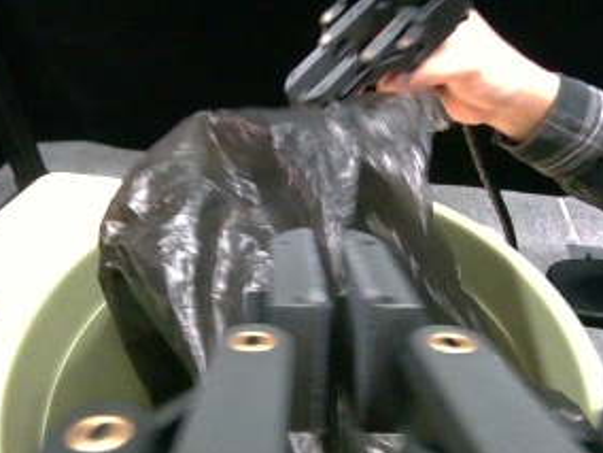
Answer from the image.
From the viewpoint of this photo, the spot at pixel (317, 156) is 17 centimetres away.
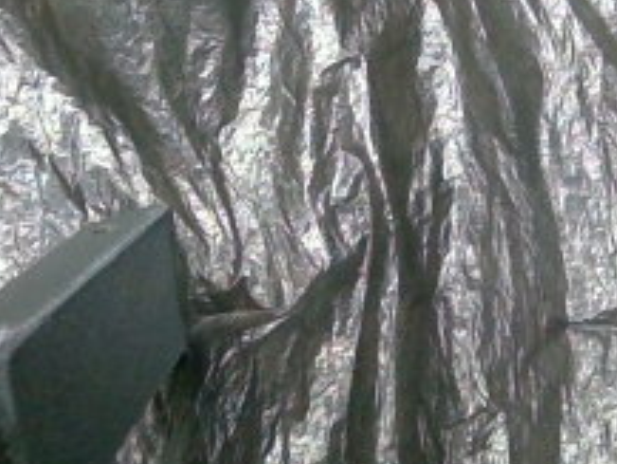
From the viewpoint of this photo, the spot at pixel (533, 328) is 11 centimetres away.
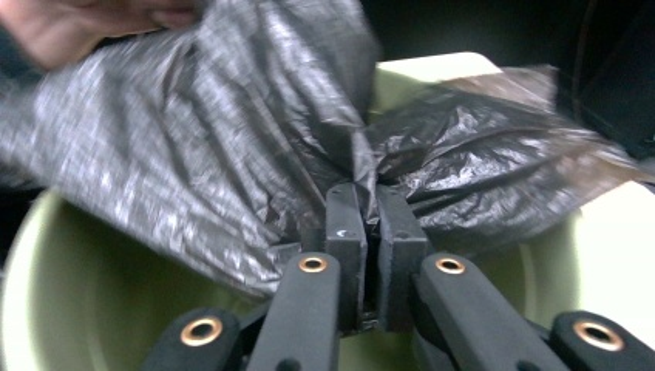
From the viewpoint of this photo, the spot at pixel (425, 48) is 124 centimetres away.
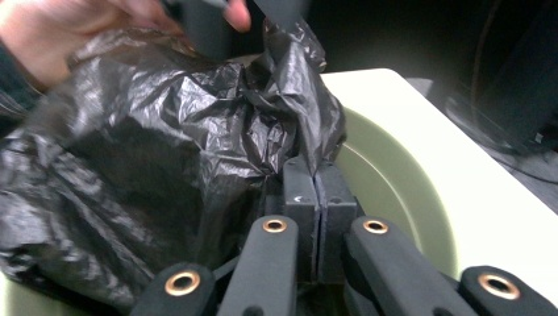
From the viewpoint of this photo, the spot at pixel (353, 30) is 119 centimetres away.
